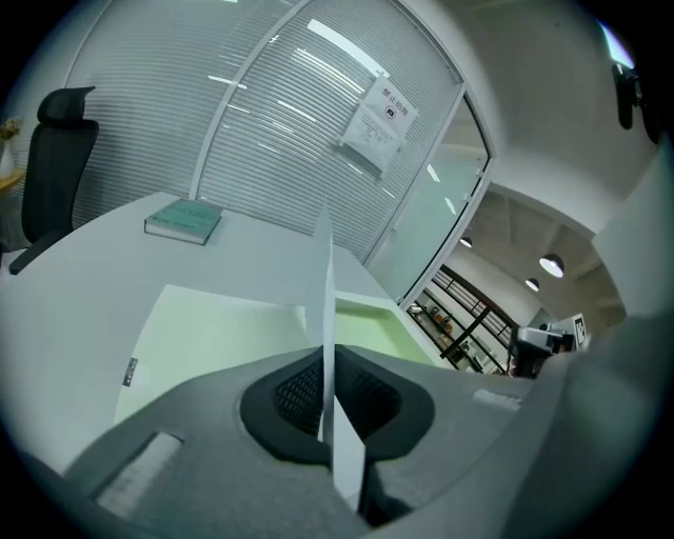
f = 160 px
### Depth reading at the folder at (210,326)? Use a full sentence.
In camera coordinates, the folder at (210,326) has a depth of 8.0 in.

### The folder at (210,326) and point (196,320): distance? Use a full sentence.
The distance from the folder at (210,326) to point (196,320) is 1.0 in.

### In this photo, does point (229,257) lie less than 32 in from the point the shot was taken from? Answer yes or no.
Yes

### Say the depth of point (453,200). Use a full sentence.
From the viewpoint of this photo, point (453,200) is 57.6 in away.

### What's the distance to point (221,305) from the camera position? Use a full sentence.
The range from the camera to point (221,305) is 9.7 in.

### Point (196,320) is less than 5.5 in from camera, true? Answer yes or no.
No

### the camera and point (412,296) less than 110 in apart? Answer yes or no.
Yes

